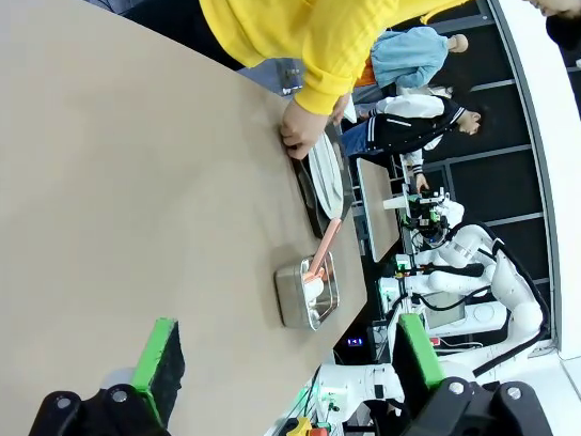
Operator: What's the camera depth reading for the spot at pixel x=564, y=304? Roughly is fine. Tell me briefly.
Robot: Depth: 357 centimetres.
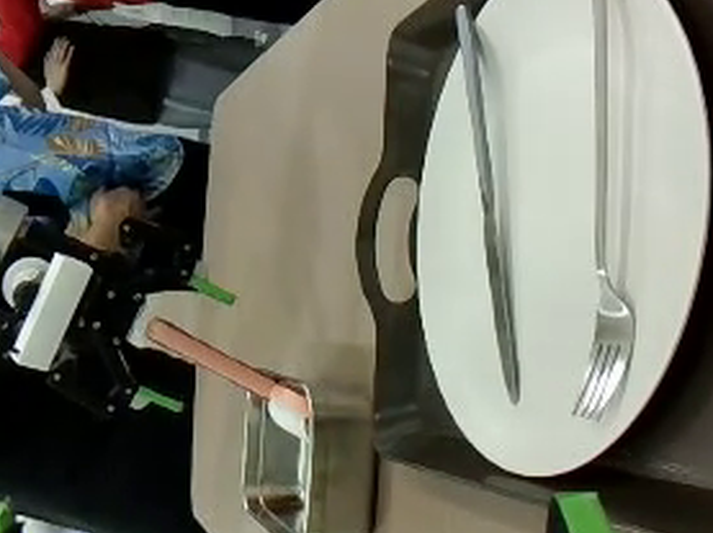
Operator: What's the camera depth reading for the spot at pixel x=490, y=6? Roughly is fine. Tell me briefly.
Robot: Depth: 50 centimetres.
